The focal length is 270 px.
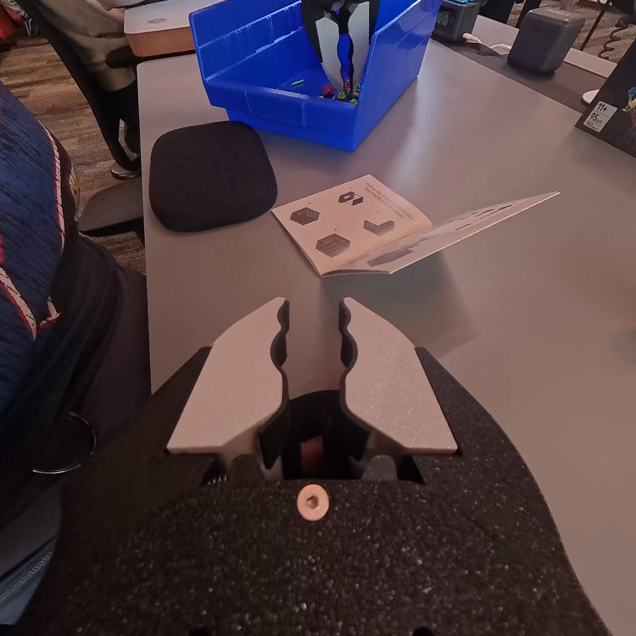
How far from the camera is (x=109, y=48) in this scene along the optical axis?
734 mm

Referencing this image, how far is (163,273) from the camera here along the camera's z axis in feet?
0.74

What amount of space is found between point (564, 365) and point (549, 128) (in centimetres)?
34.1

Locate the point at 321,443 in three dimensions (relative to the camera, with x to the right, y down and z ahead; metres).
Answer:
(0.002, 0.066, 0.141)

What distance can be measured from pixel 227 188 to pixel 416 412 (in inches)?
10.65

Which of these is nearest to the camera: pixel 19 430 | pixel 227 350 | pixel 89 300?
pixel 227 350

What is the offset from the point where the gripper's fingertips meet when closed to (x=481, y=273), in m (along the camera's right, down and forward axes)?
(0.136, -0.029, 0.074)

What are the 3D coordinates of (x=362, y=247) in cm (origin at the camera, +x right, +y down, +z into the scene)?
(3.8, -6.1, 23.2)

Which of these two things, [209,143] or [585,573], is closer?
[585,573]

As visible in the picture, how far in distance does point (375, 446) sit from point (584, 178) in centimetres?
38.4

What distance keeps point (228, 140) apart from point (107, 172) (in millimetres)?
1871

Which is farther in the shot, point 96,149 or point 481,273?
point 96,149

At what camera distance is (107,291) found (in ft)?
0.72

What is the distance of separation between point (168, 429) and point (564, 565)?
3.32 inches

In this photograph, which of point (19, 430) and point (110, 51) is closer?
point (19, 430)

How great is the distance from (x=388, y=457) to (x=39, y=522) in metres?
0.24

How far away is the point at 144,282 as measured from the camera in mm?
254

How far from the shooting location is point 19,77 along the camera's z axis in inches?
100.21

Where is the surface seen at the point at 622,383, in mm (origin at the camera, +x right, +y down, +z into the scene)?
(192, 41, 168)

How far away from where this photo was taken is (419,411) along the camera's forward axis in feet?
0.24

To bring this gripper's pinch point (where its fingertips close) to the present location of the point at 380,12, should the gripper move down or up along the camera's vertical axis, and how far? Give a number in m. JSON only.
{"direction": "up", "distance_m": 0.457}

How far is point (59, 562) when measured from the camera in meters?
0.04

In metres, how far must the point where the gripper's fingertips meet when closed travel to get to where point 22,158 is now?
0.21

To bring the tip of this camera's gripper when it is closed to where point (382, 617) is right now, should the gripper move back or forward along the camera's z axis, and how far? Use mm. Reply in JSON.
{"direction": "back", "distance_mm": 107}

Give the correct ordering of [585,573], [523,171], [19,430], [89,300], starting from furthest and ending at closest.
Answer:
[523,171] → [89,300] → [19,430] → [585,573]

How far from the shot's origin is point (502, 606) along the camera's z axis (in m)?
0.04

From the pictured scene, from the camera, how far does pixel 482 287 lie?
21.0 centimetres
